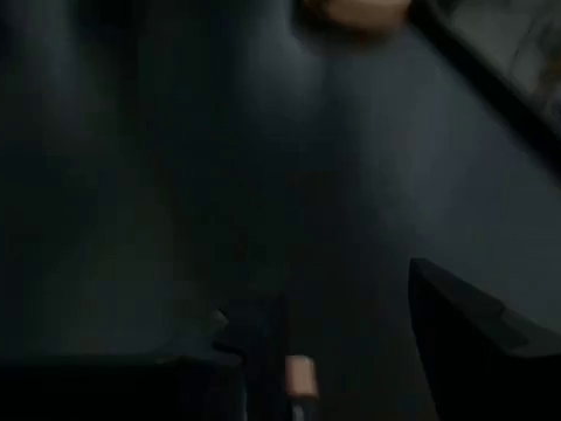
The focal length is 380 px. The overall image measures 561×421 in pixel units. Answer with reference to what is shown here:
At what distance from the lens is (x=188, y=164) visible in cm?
25.8

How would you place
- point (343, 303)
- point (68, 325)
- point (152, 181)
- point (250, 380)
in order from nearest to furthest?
1. point (250, 380)
2. point (68, 325)
3. point (343, 303)
4. point (152, 181)

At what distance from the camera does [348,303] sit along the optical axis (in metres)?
0.21

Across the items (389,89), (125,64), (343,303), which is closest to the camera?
(343,303)

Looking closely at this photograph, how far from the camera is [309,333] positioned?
0.20m

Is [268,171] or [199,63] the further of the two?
[199,63]

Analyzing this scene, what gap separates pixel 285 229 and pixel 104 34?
24.9cm

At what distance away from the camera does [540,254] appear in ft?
0.85

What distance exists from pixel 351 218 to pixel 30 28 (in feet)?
1.00

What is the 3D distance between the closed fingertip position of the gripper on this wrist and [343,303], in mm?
108

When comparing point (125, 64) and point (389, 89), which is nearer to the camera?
point (125, 64)

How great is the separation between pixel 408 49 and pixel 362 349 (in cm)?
36.3

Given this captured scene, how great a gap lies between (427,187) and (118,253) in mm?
216

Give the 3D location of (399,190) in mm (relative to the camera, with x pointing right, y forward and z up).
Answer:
(88, 276, 15)

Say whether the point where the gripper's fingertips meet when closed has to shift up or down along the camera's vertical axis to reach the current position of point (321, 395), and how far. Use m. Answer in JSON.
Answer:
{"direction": "down", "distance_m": 0.069}

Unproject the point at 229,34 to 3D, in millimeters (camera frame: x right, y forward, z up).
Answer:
(-50, 377, 174)

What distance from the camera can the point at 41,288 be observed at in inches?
7.47

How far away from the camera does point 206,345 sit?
6.2cm

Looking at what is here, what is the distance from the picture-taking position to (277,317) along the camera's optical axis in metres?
0.09

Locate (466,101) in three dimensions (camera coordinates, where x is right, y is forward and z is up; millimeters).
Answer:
(193, 377, 113)

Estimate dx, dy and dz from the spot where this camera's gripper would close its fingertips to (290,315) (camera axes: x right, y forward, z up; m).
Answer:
(-0.013, 0.093, -0.037)

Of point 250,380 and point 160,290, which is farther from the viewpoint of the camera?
point 160,290

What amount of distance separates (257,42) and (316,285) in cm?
26.7

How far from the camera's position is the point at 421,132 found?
1.074 feet

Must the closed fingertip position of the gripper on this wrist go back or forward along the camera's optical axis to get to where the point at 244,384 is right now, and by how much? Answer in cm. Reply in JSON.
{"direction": "back", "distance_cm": 4.6}

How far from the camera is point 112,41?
0.33 meters

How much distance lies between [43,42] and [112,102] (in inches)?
3.66
